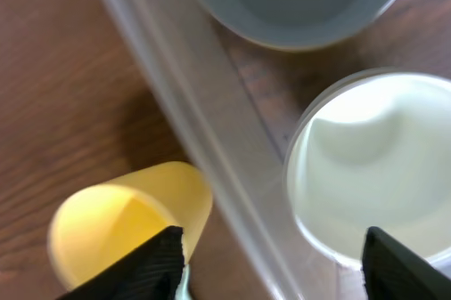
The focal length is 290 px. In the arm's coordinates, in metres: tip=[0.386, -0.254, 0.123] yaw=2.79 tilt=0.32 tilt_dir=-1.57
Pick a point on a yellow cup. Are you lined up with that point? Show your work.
Yellow cup: at (86, 237)
Going straight down, the gripper lands at: (286, 159)
Gap right in the image ~ -0.115 m
Gap up in the image ~ -0.037 m
Image right, in the arm's axes = (cos(yaw), sin(yaw)) = (cos(2.79), sin(2.79)) = (-0.939, 0.344)
Image up, in the arm's axes = (-sin(yaw), cos(yaw)) = (-0.344, -0.939)
Move = gap right * image right + gap up * image up = -0.115 * (-0.939, 0.344) + (-0.037) * (-0.344, -0.939) = (0.121, -0.005) m
New position = tip + move = (0.386, -0.254) + (0.121, -0.005) = (0.507, -0.259) m
Distance to move = sqrt(0.121**2 + (-0.005)**2) = 0.121 m
Lined up (within 0.02 m)? 0.121 >= 0.02, so no
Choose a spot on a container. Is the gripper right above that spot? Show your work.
Container: at (235, 89)
Going straight down, the gripper lands at: (286, 159)
Gap right in the image ~ -0.038 m
Gap up in the image ~ 0.052 m
Image right, in the arm's axes = (cos(yaw), sin(yaw)) = (cos(2.79), sin(2.79)) = (-0.939, 0.344)
Image up, in the arm's axes = (-sin(yaw), cos(yaw)) = (-0.344, -0.939)
Move = gap right * image right + gap up * image up = -0.038 * (-0.939, 0.344) + 0.052 * (-0.344, -0.939) = (0.018, -0.062) m
New position = tip + move = (0.386, -0.254) + (0.018, -0.062) = (0.404, -0.316) m
Distance to move = sqrt(0.018**2 + (-0.062)**2) = 0.065 m
Lined up (within 0.02 m)? 0.065 >= 0.02, so no
